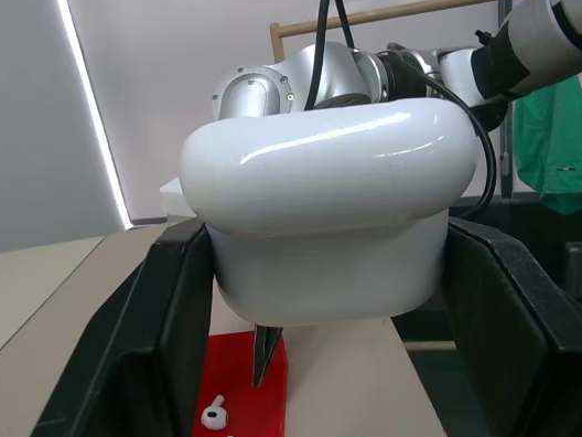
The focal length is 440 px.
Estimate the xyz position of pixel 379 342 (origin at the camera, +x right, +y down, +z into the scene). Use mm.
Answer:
(69, 97, 342)

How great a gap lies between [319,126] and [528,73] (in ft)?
0.965

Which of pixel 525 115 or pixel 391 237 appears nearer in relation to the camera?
pixel 391 237

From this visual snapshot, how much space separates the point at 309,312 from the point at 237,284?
0.054 feet

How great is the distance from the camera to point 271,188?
0.243ft

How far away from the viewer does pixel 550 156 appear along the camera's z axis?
31.78 inches

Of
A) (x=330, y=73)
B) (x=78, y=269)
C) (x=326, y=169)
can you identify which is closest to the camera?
(x=326, y=169)

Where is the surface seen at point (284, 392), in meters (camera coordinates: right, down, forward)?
(-0.004, 0.121, 0.304)

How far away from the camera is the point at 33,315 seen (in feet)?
1.658

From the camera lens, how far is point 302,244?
88 millimetres

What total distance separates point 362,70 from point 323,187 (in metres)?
0.271

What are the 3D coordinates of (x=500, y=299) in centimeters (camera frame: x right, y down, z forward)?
(3.4, 1.3, 7.1)

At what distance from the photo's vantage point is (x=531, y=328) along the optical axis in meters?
0.063

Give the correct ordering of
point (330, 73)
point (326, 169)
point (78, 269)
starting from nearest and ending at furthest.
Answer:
point (326, 169) < point (330, 73) < point (78, 269)

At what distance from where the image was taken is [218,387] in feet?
1.041

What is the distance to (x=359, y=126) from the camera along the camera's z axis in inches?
2.93

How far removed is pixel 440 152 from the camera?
7.4 centimetres

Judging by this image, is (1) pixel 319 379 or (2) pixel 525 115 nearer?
(1) pixel 319 379

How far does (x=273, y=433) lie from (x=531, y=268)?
242mm

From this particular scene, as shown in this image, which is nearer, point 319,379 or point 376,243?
point 376,243

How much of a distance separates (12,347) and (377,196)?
49.6 centimetres

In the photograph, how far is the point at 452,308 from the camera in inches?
3.64

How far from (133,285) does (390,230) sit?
0.048 meters
